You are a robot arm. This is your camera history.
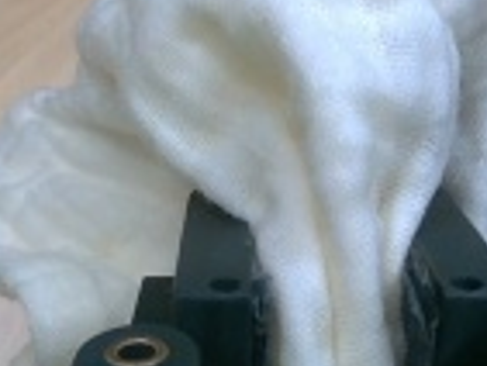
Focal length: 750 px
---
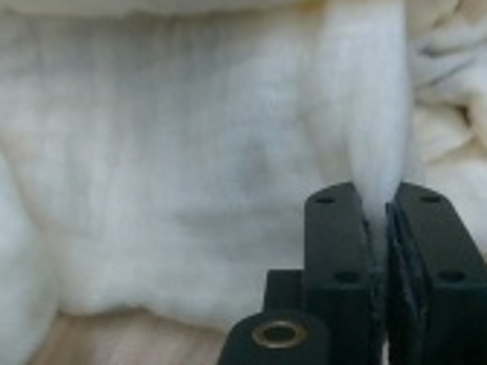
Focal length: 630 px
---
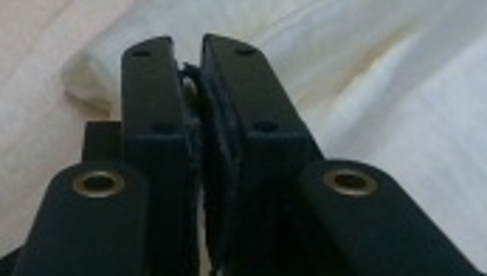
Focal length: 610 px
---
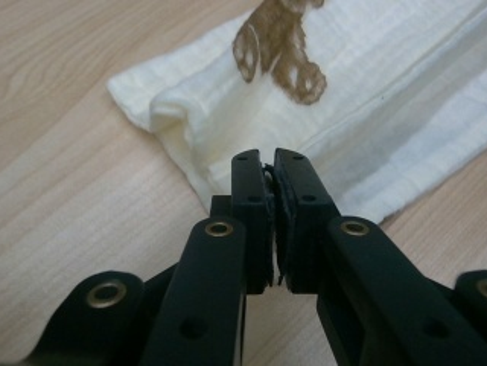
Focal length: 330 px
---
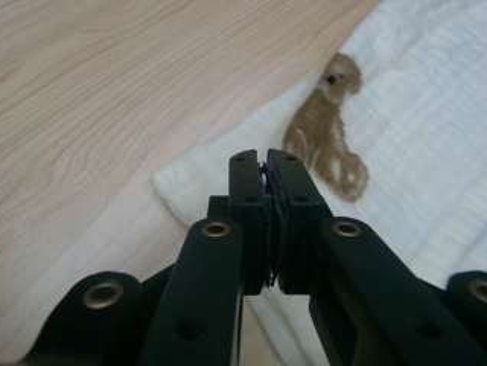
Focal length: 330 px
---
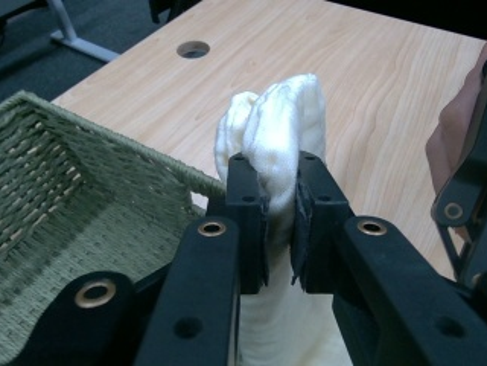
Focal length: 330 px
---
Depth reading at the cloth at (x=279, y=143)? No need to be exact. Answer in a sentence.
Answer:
The estimated depth of the cloth at (x=279, y=143) from the camera is 100 millimeters.
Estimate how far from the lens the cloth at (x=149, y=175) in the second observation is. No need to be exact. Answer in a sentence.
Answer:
From the lens, the cloth at (x=149, y=175) in the second observation is about 121 millimeters away.
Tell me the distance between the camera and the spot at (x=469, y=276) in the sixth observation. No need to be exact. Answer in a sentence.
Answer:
The camera sees the spot at (x=469, y=276) in the sixth observation at a depth of 104 millimeters.
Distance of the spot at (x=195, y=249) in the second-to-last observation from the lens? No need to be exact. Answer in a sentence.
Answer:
The spot at (x=195, y=249) in the second-to-last observation sits 69 millimeters from the camera.
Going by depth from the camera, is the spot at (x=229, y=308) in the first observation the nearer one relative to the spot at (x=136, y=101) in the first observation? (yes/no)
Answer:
Yes.
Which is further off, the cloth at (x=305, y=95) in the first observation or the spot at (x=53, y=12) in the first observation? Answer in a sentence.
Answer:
Of the cloth at (x=305, y=95) in the first observation and the spot at (x=53, y=12) in the first observation, the more remote from the camera is the spot at (x=53, y=12) in the first observation.
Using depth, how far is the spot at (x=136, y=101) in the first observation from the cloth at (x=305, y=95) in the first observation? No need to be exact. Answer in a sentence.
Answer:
Measured in 3D, the distance from the spot at (x=136, y=101) in the first observation to the cloth at (x=305, y=95) in the first observation is 25 millimeters.
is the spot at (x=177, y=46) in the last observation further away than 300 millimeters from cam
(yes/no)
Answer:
Yes.
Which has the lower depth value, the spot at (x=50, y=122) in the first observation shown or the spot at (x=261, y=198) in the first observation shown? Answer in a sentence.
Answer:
In the comparison between the spot at (x=50, y=122) in the first observation shown and the spot at (x=261, y=198) in the first observation shown, the closer to the camera is the spot at (x=261, y=198) in the first observation shown.
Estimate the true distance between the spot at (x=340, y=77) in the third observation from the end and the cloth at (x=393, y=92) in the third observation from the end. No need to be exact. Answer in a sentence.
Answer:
The estimated distance from the cloth at (x=393, y=92) in the third observation from the end to the spot at (x=340, y=77) in the third observation from the end is 26 millimeters.
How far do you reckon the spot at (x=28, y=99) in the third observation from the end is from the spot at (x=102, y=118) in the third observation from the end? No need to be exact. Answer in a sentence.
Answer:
The direct distance between the spot at (x=28, y=99) in the third observation from the end and the spot at (x=102, y=118) in the third observation from the end works out to 39 millimeters.
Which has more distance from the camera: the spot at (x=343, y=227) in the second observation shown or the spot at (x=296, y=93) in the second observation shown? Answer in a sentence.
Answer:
Of the pair the spot at (x=296, y=93) in the second observation shown and the spot at (x=343, y=227) in the second observation shown, the one farther out is the spot at (x=296, y=93) in the second observation shown.
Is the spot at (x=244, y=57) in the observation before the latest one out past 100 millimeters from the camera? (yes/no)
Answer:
Yes.
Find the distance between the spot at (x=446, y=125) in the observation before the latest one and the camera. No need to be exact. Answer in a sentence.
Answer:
Judging by eye, the spot at (x=446, y=125) in the observation before the latest one is 178 millimeters from the camera.
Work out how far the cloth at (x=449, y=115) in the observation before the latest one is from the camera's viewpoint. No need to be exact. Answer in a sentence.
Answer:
Relative to the camera, the cloth at (x=449, y=115) in the observation before the latest one sits at a depth of 181 millimeters.
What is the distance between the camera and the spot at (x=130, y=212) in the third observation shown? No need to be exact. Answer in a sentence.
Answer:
The spot at (x=130, y=212) in the third observation shown has a depth from the camera of 70 millimeters.
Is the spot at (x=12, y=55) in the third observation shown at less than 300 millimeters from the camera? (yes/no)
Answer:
Yes.
